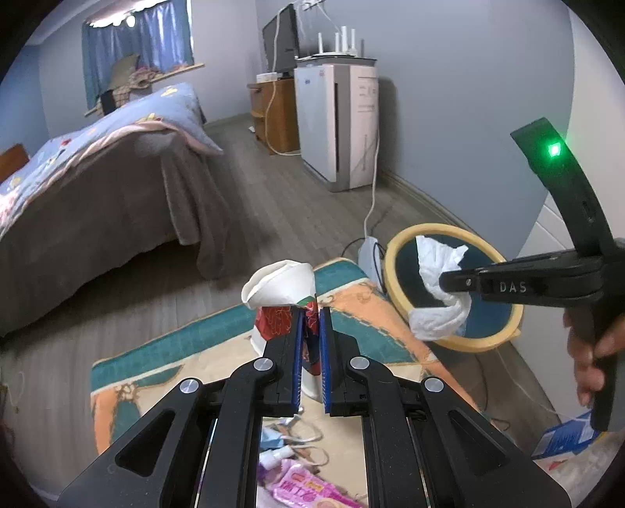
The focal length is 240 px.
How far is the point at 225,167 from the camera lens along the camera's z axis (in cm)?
139.0

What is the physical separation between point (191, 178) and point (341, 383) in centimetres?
64.0

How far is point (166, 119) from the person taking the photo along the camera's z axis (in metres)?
0.48

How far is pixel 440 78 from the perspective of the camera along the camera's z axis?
0.56m

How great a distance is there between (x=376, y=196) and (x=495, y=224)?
53.6cm

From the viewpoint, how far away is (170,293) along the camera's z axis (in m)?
0.68

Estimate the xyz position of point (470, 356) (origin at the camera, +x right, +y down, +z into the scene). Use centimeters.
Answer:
(39.6, 24.8, 47.5)

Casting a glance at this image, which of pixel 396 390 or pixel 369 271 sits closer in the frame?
pixel 396 390

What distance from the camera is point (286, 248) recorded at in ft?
2.62

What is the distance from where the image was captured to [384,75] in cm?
77.3

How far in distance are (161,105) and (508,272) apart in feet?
2.76

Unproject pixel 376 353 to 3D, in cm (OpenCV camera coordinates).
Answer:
(8.1, 12.2, 28.5)

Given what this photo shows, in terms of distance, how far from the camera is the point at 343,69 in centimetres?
68.5

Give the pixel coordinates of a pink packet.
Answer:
(308, 489)

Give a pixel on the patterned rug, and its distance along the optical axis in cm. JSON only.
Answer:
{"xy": [343, 297], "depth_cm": 34.9}

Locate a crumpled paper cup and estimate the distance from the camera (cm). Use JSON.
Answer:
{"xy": [281, 300], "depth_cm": 13.0}

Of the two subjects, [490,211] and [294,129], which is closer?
[490,211]

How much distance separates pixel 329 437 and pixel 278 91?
1.55m

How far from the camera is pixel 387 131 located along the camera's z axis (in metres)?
0.94

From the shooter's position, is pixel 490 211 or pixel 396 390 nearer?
pixel 396 390
